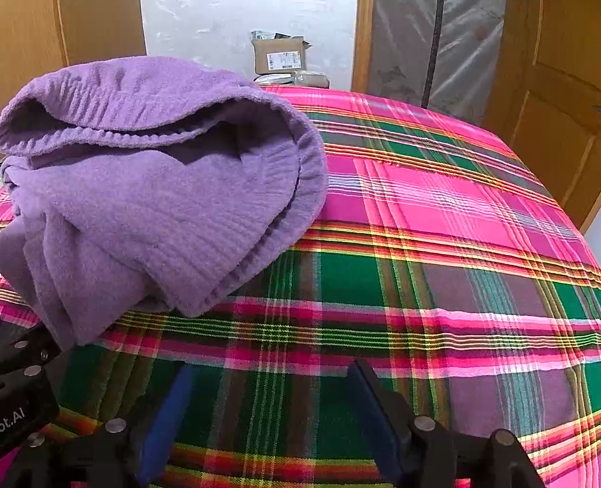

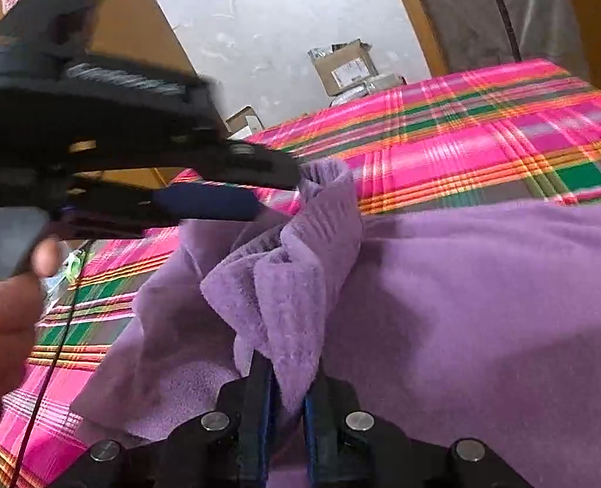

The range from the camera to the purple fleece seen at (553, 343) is 0.126 m.
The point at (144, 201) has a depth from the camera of 0.165 m.
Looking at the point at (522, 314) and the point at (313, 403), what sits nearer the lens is the point at (313, 403).
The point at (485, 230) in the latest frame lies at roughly 0.191 m from the camera.
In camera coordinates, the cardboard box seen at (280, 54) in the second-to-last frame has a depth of 1.002 m.
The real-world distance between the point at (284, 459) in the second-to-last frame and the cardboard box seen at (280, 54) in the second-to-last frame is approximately 1.242 m.
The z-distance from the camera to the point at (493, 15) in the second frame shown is 1.207 m.
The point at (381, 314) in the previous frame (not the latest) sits 0.147 m from the camera.
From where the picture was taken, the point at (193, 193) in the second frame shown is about 0.171 m away.
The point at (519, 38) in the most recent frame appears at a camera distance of 1.232 m.
